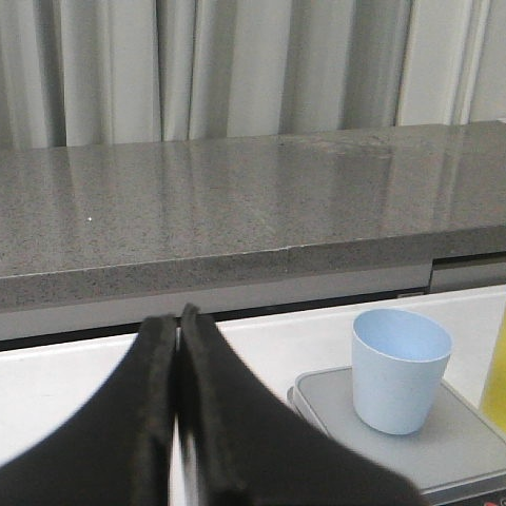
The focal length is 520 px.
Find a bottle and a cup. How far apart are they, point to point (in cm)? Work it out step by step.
Bottle: at (498, 392), depth ≈ 47.2 cm
Cup: at (402, 348), depth ≈ 44.8 cm
Offset across the image ≈ 10.7 cm
Depth offset = 47.2 - 44.8 = 2.4 cm
Total distance = sqrt(offset across the image^2 + depth offset^2) = sqrt(10.7^2 + 2.4^2) = 11.0 cm
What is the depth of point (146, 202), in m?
0.793
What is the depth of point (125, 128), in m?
1.170
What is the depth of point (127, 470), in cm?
6.2
